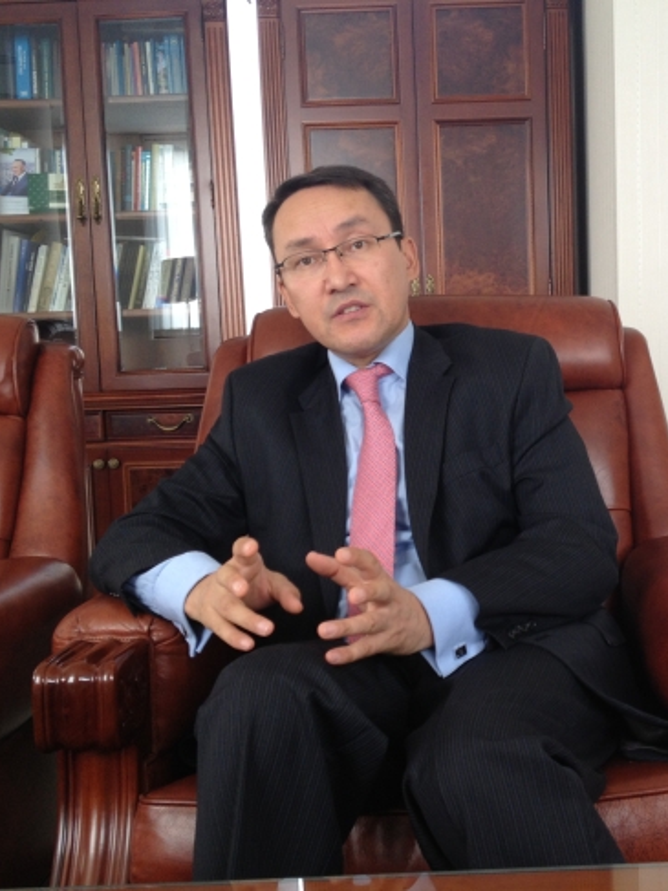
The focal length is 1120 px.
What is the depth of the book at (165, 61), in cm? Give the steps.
Edge pixels: (168, 35), (167, 94)
True size: about 18.0 cm
Size in pixels = sqrt((168 - 167)^2 + (94 - 35)^2) = 59 px
Distance = focal length * true size / size in pixels = 1120 * 18.0 / 59 = 341.7 cm
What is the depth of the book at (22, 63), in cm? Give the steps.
Edge pixels: (21, 34), (23, 99)
True size: about 19.8 cm
Size in pixels = sqrt((23 - 21)^2 + (99 - 34)^2) = 65 px
Distance = focal length * true size / size in pixels = 1120 * 19.8 / 65 = 341.2 cm
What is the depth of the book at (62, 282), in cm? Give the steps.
Edge pixels: (63, 245), (61, 311)
True size: about 20.7 cm
Size in pixels = sqrt((63 - 61)^2 + (311 - 245)^2) = 66 px
Distance = focal length * true size / size in pixels = 1120 * 20.7 / 66 = 351.3 cm
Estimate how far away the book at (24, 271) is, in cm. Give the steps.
Edge pixels: (29, 240), (16, 312)
True size: about 22.9 cm
Size in pixels = sqrt((29 - 16)^2 + (312 - 240)^2) = 73 px
Distance = focal length * true size / size in pixels = 1120 * 22.9 / 73 = 351.3 cm
